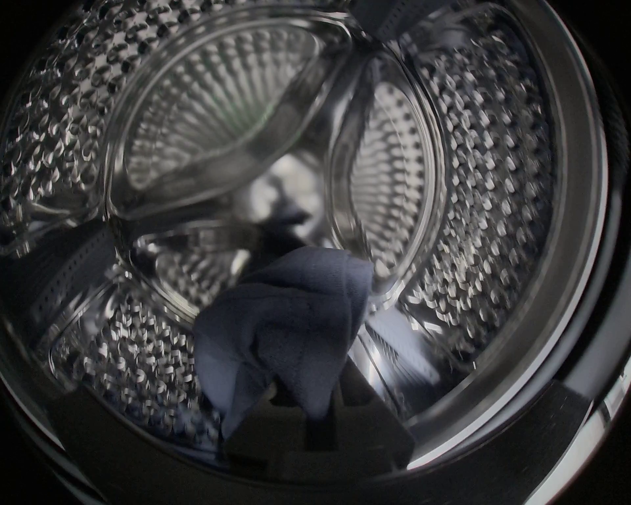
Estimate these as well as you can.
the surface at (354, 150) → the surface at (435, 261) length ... 21.7 cm
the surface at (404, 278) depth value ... 29.2 cm
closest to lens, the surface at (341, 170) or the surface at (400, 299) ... the surface at (341, 170)
